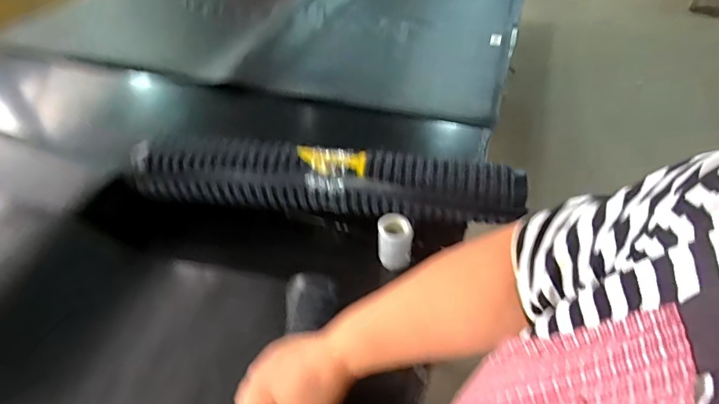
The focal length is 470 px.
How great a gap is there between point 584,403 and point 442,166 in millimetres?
487

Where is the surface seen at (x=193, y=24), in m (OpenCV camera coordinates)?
(-0.492, -0.536, 1.466)

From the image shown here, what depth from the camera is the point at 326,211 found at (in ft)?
2.410

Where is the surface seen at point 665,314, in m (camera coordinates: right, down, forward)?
(0.140, 0.052, 0.202)

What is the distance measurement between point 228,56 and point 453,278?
1308mm

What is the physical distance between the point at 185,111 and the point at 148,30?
0.544m

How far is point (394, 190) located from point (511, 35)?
72.1cm

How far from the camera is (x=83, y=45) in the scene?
1581mm

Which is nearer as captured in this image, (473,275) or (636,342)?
(636,342)

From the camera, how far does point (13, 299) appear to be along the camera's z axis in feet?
2.002

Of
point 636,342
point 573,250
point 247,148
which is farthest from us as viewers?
point 247,148

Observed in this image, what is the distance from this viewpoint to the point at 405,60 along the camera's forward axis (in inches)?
46.96

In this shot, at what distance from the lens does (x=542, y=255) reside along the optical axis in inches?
14.49

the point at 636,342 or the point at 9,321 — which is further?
the point at 9,321

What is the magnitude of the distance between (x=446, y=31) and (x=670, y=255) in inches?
41.69

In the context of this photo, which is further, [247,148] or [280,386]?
[247,148]

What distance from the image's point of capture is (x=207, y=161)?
0.746 metres

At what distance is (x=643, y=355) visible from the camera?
203 millimetres

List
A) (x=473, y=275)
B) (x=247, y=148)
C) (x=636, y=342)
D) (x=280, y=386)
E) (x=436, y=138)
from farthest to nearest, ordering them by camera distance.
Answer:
1. (x=436, y=138)
2. (x=247, y=148)
3. (x=280, y=386)
4. (x=473, y=275)
5. (x=636, y=342)

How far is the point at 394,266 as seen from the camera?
25.98 inches

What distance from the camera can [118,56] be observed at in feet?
5.231

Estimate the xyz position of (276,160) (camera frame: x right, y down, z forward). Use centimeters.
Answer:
(-12.5, -6.5, 74.2)

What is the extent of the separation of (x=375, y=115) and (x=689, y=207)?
782 mm
